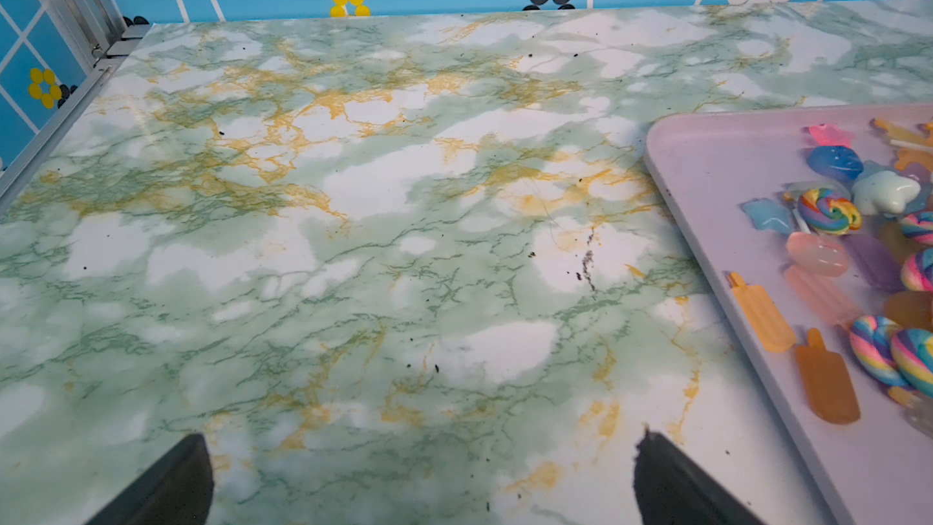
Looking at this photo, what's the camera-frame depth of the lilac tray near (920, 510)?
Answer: About 0.147m
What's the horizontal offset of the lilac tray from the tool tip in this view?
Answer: Right 0.171m
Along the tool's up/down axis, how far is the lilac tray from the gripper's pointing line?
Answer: Down 0.063m
